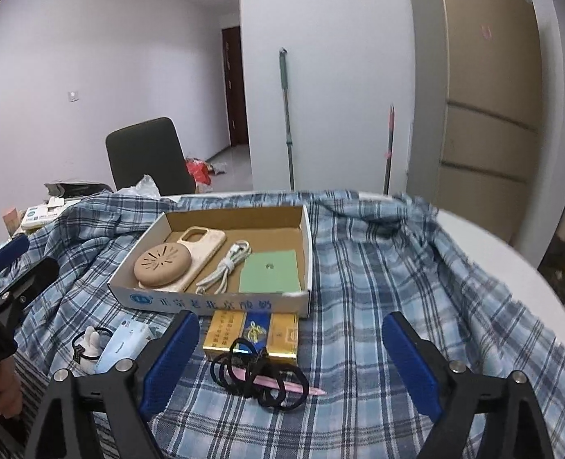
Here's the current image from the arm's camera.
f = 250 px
[request] How much farther from the viewer is pixel column 206, row 218 than pixel column 410, row 430?
(a) 58.3 centimeters
(b) 26.7 centimeters
[reply] (b) 26.7 centimeters
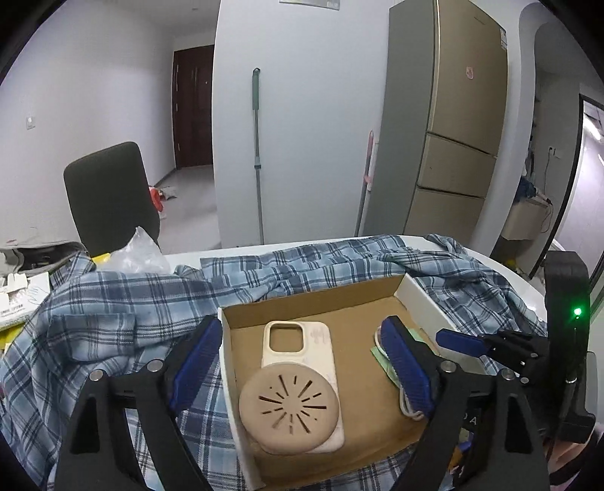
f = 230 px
[request] How much farther from the viewer is pixel column 209, row 215 than pixel column 438, row 382?
(a) 373.9 centimeters
(b) 208.2 centimeters
(c) 116.0 centimeters
[reply] (b) 208.2 centimeters
